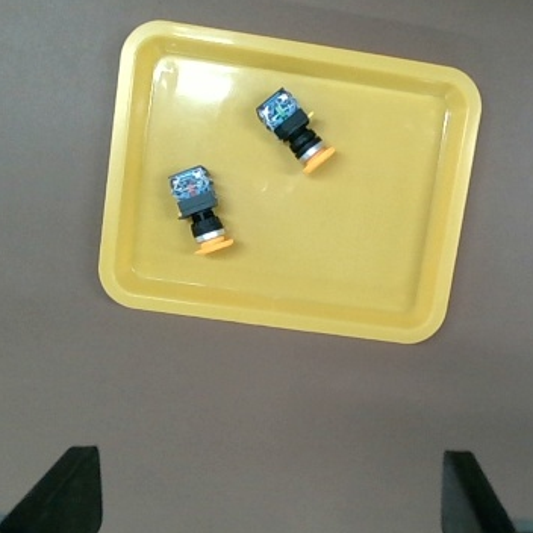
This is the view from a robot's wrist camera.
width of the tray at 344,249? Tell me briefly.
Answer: About 13.0 inches, judging by the image.
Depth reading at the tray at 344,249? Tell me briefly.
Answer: Roughly 23.0 inches from the viewpoint.
